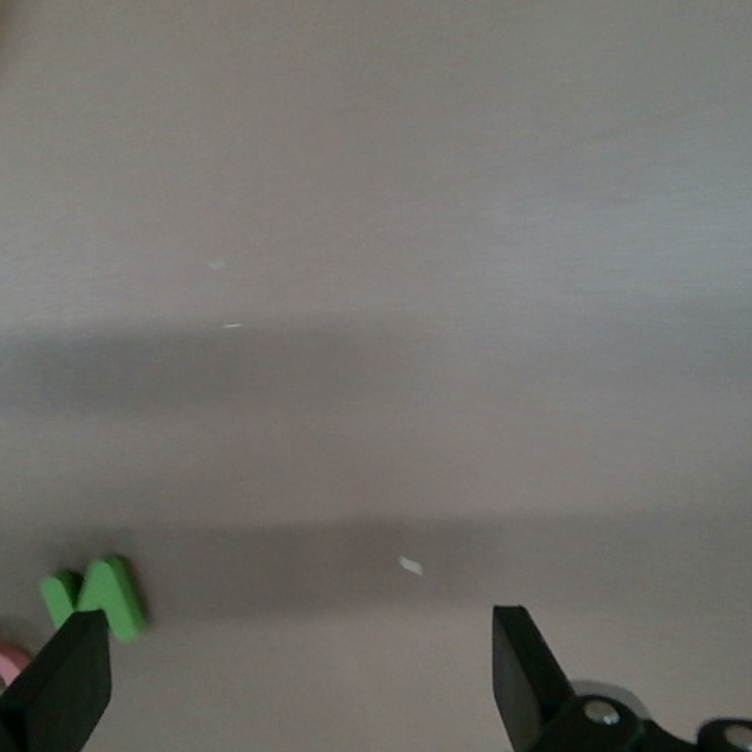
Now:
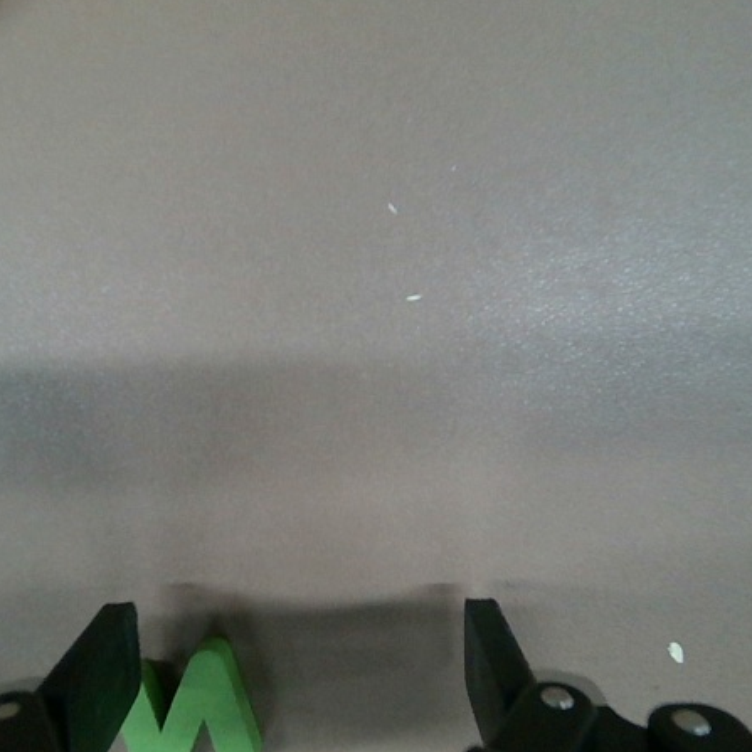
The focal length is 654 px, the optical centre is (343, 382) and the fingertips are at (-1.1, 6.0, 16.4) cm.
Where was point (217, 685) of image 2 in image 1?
[111, 585]
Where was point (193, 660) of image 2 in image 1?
[95, 569]
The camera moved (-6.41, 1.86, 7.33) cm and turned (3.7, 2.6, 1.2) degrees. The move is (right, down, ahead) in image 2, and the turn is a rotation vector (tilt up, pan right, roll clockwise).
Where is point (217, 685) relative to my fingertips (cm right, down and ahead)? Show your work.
Match in image 1: (111, 585)
Lens distortion: small
Without the rotation = (111, 585) rotated by (-3.7, -2.6, -1.2) degrees = (76, 642)
Parallax in x = 76 − 217 = -141 px
Pixels from centre = 76 − 343 = -267 px
Depth = (focal length × move right − pixels from centre × move ahead) ÷ parallax = (654 × (-6.41) − (-267) × 7.33) ÷ (-141) = (-4192.14 − (-1957.11)) ÷ (-141) = -2235.03 ÷ (-141) = 15.9 cm
Right of the camera = (x − centre x) × depth ÷ focal length = (217 − 343) × 15.9 ÷ 654 = -3.1 cm
Down from the camera = (y − centre y) × depth ÷ focal length = (685 − 382) × 15.9 ÷ 654 = 7.4 cm
From the fingertips = (right, down, depth) − fingertips = (-3.1, 7.4, 15.9) − (-1.1, 6.0, 16.4) = (-2.0, 1.4, -0.5) cm
Between the fingers? maybe
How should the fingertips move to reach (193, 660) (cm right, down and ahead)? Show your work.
Match in image 1: (95, 569)
Lens distortion: small
Without the rotation = (95, 569) rotated by (-3.7, -2.6, -1.2) degrees = (59, 625)
Parallax in x = 59 − 193 = -134 px
Pixels from centre = 59 − 343 = -284 px
Depth = (focal length × move right − pixels from centre × move ahead) ÷ parallax = (654 × (-6.41) − (-284) × 7.33) ÷ (-134) = (-4192.14 − (-2081.72)) ÷ (-134) = -2110.42 ÷ (-134) = 15.7 cm
Right of the camera = (x − centre x) × depth ÷ focal length = (193 − 343) × 15.7 ÷ 654 = -3.6 cm
Down from the camera = (y − centre y) × depth ÷ focal length = (660 − 382) × 15.7 ÷ 654 = 6.7 cm
From the fingertips = (right, down, depth) − fingertips = (-3.6, 6.7, 15.7) − (-1.1, 6.0, 16.4) = (-2.5, 0.7, -0.7) cm
Between the fingers? maybe
